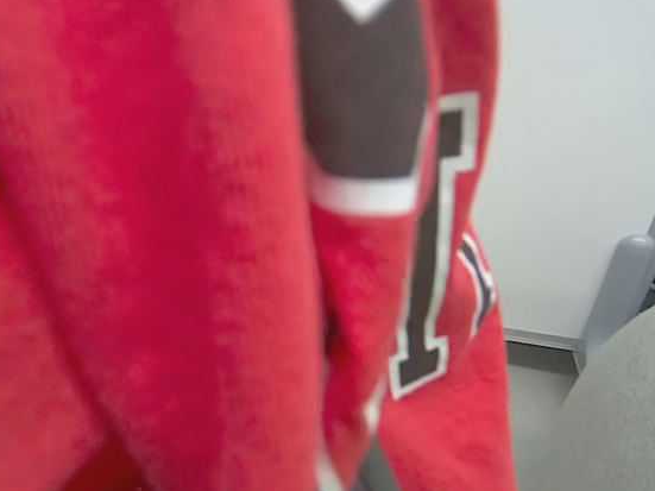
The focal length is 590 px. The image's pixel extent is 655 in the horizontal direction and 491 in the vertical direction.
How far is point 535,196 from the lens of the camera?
667 mm

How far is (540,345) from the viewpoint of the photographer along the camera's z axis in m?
0.776

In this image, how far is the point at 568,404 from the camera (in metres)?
0.481

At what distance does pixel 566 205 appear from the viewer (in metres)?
0.667

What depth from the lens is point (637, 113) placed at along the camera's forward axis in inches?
23.78

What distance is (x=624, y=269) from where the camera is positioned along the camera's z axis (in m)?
0.688

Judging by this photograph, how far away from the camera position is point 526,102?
618 millimetres

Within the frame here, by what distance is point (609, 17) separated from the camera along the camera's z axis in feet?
1.851

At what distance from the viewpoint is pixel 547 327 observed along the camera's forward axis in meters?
0.757
